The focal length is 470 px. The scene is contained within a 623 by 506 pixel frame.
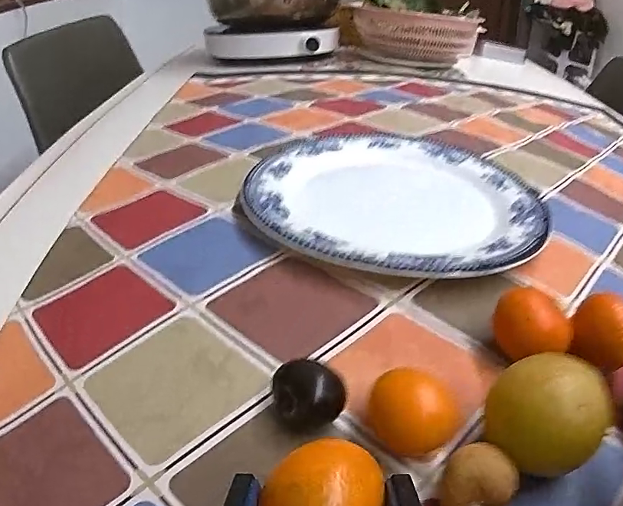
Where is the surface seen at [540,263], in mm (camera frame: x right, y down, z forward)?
(148, 1, 283)

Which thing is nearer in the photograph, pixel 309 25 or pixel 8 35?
pixel 309 25

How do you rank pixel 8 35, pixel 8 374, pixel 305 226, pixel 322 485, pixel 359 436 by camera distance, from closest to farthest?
1. pixel 322 485
2. pixel 359 436
3. pixel 8 374
4. pixel 305 226
5. pixel 8 35

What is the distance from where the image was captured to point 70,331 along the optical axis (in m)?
0.230

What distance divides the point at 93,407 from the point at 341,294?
0.455ft

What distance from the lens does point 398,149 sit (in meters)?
0.406

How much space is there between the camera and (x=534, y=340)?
0.190 meters

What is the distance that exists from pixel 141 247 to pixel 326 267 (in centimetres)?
12.2

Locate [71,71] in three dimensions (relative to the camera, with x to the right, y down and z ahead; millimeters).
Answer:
(-452, -378, 787)

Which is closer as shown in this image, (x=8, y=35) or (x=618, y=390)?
(x=618, y=390)

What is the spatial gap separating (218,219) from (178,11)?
1.810 m

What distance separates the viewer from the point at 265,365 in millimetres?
209

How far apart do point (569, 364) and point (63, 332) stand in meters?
0.244

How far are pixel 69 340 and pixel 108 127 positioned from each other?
385 mm

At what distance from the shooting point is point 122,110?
0.590 meters

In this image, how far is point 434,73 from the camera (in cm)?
76.3

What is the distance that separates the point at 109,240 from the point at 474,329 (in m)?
0.239

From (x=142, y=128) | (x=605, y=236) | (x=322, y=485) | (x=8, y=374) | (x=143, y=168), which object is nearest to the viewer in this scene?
(x=322, y=485)

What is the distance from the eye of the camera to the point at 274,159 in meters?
0.374

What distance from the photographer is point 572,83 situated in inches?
73.82

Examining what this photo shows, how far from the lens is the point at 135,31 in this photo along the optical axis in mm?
1758

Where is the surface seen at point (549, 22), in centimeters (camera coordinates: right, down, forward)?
(105.7, -114.0, 180.9)

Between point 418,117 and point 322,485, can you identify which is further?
point 418,117
